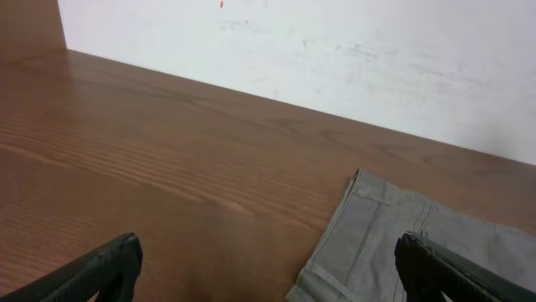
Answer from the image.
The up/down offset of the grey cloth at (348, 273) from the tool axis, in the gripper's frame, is one hundred sixty-two millimetres down.
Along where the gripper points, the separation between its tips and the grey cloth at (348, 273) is one hundred twenty-four millimetres.
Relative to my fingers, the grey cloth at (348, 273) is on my right.
